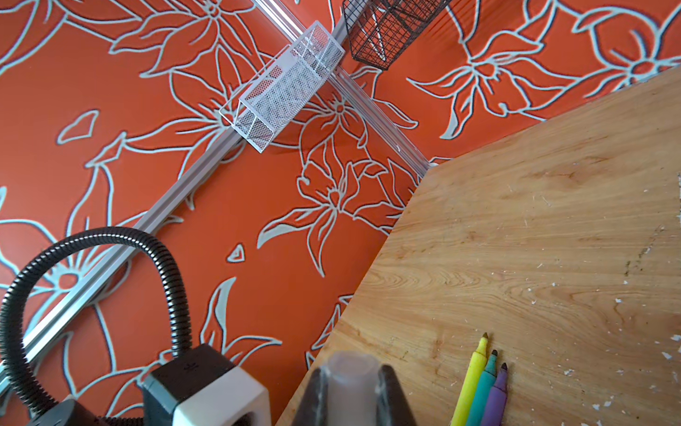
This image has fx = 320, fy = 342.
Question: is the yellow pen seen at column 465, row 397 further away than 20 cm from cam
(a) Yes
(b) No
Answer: a

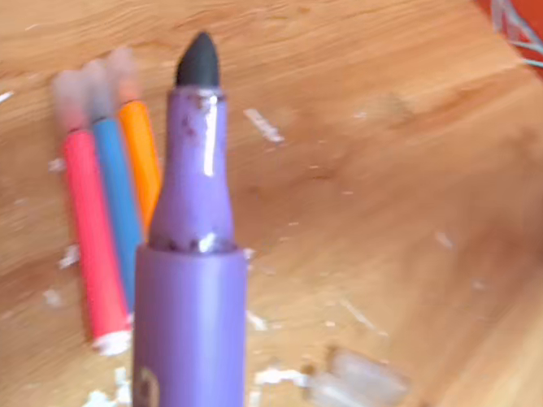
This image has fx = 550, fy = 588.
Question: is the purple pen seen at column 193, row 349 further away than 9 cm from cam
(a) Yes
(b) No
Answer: b

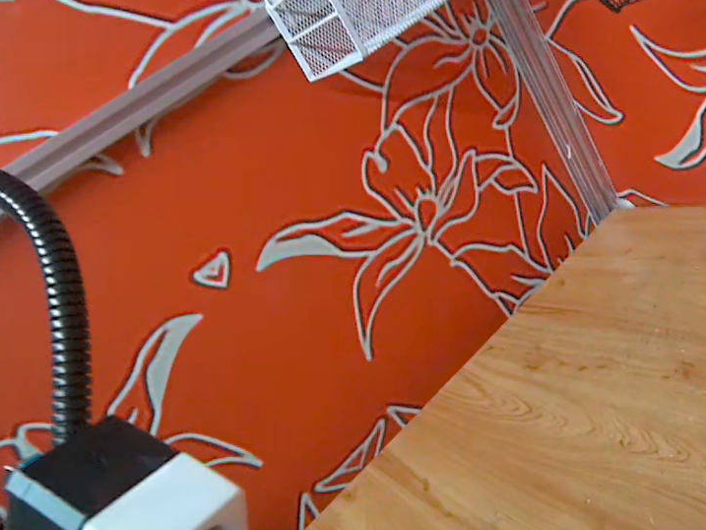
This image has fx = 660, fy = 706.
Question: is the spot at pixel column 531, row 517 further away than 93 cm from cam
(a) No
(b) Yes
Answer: a

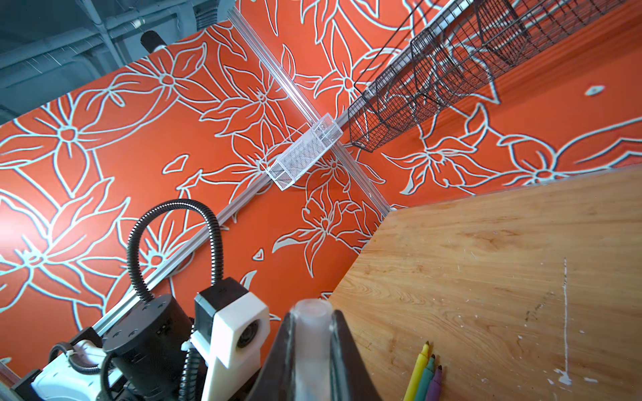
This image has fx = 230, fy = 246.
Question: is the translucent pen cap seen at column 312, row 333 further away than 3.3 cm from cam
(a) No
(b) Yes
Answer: b

